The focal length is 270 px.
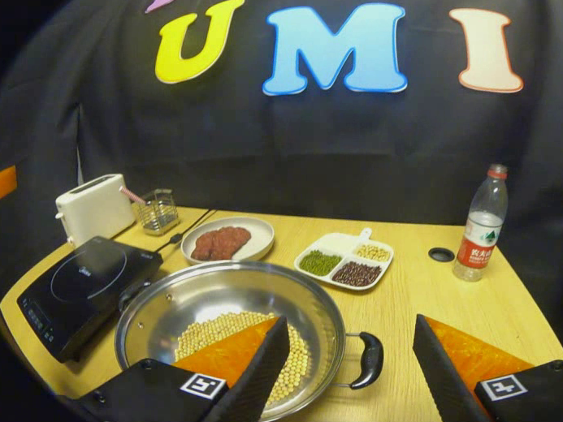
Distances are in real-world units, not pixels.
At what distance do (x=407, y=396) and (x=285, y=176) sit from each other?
62.3cm

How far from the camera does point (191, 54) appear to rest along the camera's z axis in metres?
0.630

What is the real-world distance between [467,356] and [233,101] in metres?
0.757

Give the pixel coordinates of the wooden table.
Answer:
(449, 297)

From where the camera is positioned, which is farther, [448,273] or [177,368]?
[448,273]

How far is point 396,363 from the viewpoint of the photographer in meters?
0.243

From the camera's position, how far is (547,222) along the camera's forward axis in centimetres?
40.6

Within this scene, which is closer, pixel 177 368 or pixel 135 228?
pixel 177 368

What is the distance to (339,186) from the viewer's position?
2.157 feet

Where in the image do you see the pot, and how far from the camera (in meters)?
[231, 299], 0.373 meters

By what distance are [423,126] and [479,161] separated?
17.5cm

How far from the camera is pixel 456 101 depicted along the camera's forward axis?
45.8 centimetres

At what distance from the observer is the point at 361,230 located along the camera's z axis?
0.601m

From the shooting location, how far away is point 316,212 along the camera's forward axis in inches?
28.06

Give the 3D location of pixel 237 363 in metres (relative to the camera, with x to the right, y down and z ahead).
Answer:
(-0.023, 0.071, 0.092)

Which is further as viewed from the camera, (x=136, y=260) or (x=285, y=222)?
(x=285, y=222)

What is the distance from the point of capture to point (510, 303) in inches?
10.62

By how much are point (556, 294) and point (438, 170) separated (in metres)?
0.575

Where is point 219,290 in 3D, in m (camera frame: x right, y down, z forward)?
(-0.100, 0.134, 0.379)

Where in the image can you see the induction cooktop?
(84, 289)
